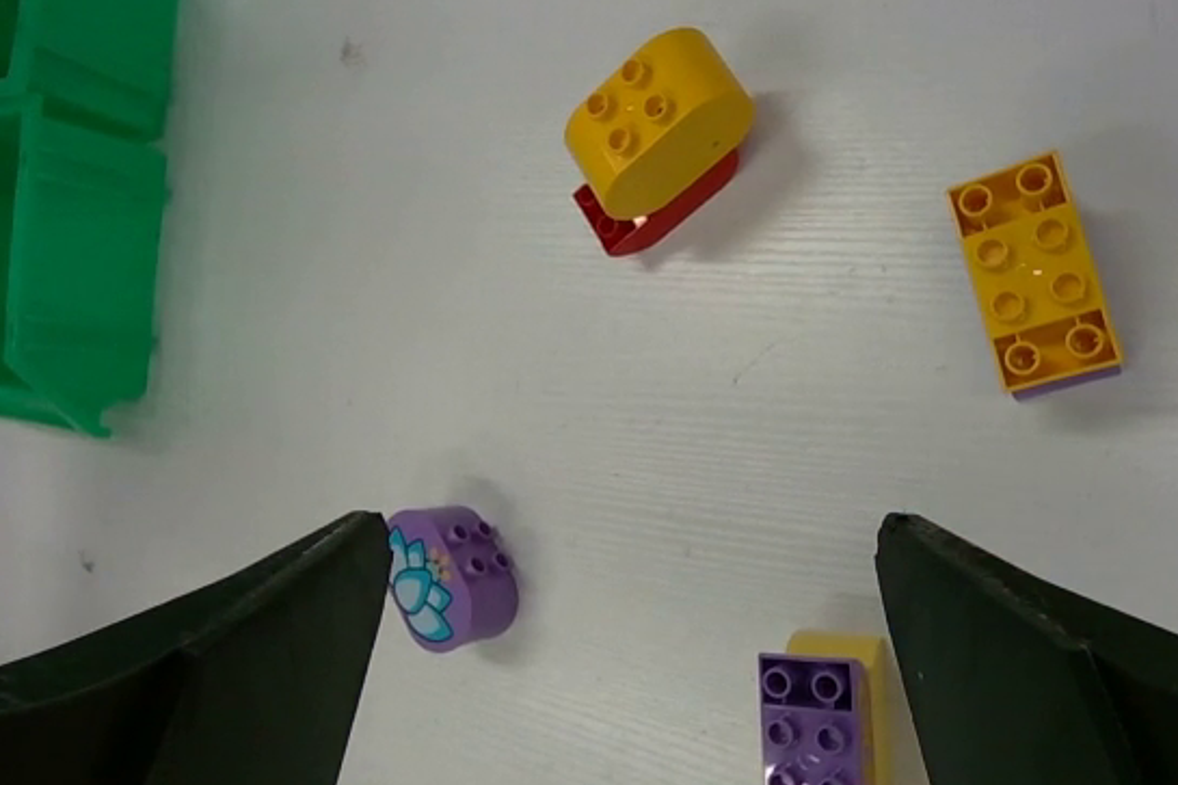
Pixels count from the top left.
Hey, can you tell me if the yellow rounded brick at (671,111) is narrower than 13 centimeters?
Yes.
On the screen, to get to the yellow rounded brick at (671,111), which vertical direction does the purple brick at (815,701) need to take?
Up.
